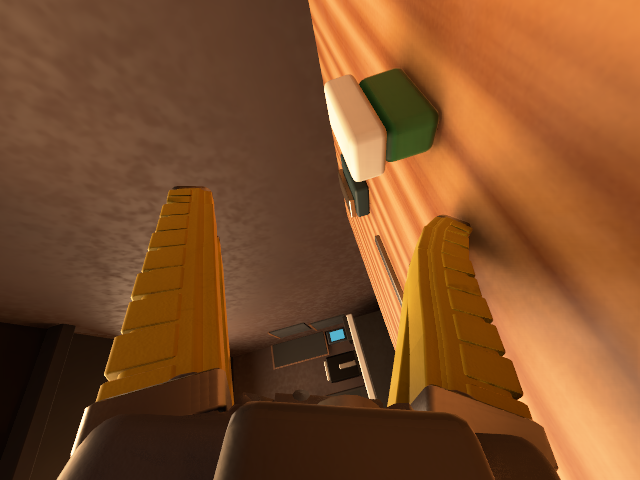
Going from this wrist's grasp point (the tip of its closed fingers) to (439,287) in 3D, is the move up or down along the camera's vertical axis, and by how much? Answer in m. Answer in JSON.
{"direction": "down", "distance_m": 0.022}

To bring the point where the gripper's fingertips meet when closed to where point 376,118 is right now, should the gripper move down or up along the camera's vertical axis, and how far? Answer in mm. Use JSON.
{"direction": "up", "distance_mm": 57}

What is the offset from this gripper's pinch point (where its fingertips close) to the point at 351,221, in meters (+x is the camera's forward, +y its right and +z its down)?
(0.673, 0.106, -0.057)

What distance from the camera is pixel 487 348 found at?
0.069 m

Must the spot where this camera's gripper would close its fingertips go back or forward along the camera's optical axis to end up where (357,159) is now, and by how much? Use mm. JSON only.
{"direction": "back", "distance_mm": 18}

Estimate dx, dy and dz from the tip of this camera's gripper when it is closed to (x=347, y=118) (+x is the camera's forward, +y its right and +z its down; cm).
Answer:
(-1.9, 1.4, -5.9)

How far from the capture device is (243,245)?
4.895 ft

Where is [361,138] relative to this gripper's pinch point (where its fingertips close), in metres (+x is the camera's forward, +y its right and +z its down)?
(-0.027, 0.020, -0.045)

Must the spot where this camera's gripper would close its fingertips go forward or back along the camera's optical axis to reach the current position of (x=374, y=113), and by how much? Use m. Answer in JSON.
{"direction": "back", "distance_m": 0.021}

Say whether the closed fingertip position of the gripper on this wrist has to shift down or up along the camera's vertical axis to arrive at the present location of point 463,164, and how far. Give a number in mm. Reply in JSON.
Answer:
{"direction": "up", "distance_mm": 32}

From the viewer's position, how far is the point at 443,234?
11.8 centimetres

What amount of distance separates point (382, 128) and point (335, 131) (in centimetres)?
4.6

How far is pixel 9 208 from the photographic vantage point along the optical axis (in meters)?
0.942

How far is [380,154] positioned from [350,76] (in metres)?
0.058

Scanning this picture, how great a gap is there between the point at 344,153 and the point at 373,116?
2.8 cm

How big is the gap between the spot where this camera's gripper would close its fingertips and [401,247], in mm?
163

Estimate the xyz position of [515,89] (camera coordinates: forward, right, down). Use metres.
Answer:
(0.080, 0.064, -0.049)

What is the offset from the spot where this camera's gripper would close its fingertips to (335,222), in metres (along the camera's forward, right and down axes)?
(1.354, 0.095, -0.103)

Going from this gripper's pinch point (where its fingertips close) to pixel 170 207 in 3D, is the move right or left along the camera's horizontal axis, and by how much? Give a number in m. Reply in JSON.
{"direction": "left", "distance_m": 0.066}

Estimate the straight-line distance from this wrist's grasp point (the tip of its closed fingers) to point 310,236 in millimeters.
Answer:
1426
